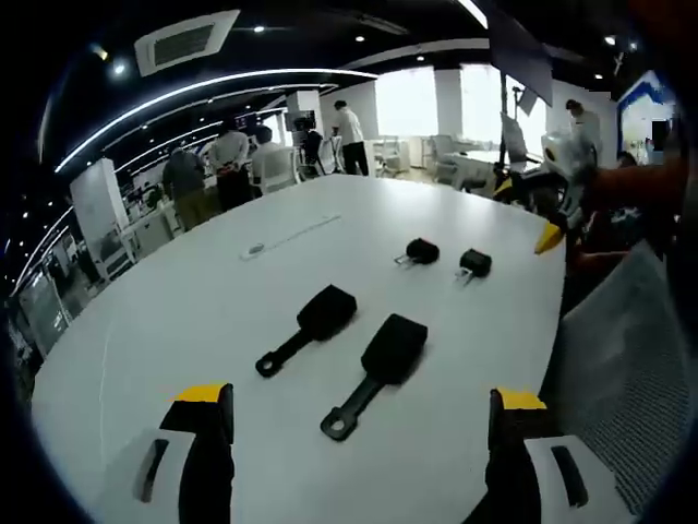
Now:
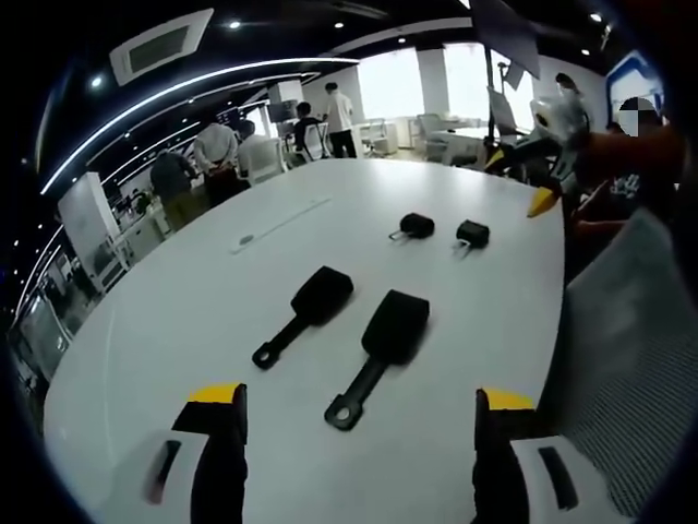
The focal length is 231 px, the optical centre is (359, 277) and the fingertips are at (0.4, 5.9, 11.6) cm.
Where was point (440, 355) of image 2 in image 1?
[433, 378]
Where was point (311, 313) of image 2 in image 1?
[315, 329]
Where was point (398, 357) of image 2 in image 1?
[394, 377]
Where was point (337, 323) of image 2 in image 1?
[339, 340]
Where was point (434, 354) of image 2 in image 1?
[428, 376]
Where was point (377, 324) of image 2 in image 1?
[377, 345]
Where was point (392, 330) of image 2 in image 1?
[391, 352]
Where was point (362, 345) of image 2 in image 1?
[361, 363]
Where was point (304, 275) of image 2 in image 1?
[311, 292]
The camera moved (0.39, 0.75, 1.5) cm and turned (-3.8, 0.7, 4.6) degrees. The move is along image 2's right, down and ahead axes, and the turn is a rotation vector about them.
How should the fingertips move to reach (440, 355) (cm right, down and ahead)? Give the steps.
Same point in image 1: (433, 378)
Lens distortion: small
With the camera's turn undone = (433, 378) rotated by (3.8, -0.7, -4.6) degrees = (435, 354)
Parallax in x = 435 - 440 = -5 px, too small to triangulate
Depth ≈ 22.1 cm
Right of the camera ≈ 8.4 cm
Down from the camera ≈ 8.1 cm
From the fingertips = (right, down, depth) - fingertips = (8.4, 8.1, 22.1) - (0.4, 5.9, 11.6) = (8.0, 2.2, 10.5) cm
Between the fingers? no
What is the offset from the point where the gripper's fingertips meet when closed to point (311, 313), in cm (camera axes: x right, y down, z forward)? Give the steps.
Same point in image 1: (315, 329)
Lens distortion: small
With the camera's turn undone = (315, 329) rotated by (3.8, -0.7, -4.6) degrees = (316, 317)
Parallax in x = 316 - 311 = 5 px, too small to triangulate
Depth ≈ 27.2 cm
Right of the camera ≈ -5.8 cm
Down from the camera ≈ 4.4 cm
From the fingertips = (right, down, depth) - fingertips = (-5.8, 4.4, 27.2) - (0.4, 5.9, 11.6) = (-6.2, -1.5, 15.6) cm
Between the fingers? no
